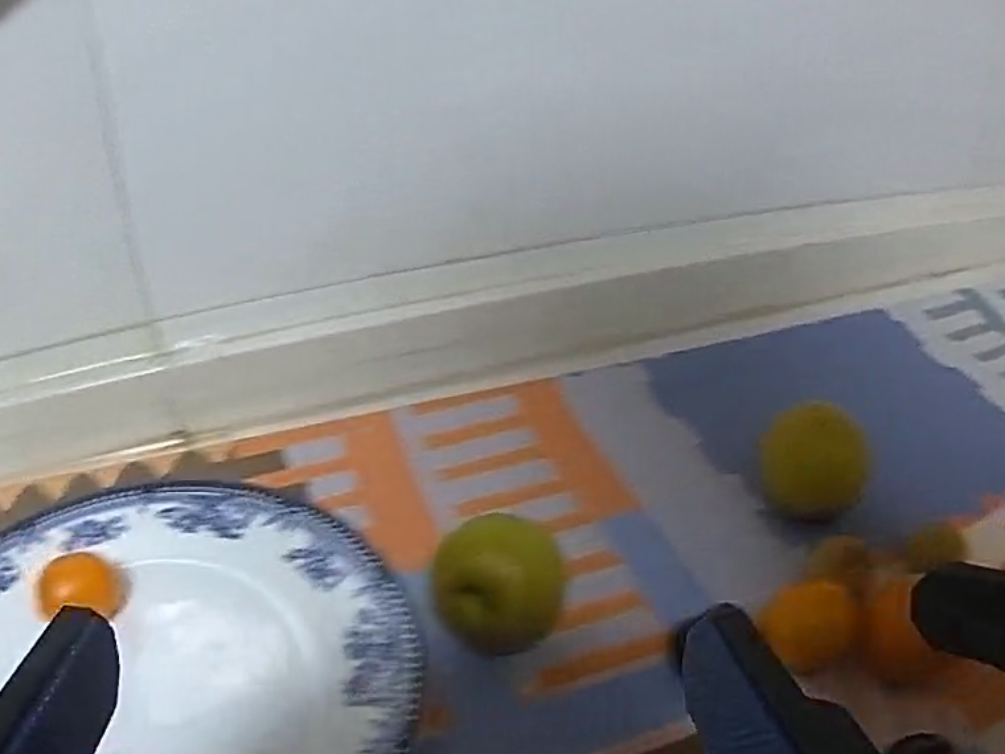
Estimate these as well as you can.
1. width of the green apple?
about 0.045 metres
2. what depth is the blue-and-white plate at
about 0.289 metres
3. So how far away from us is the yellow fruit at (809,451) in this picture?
about 0.300 metres
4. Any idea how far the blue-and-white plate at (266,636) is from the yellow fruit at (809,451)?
about 0.226 metres
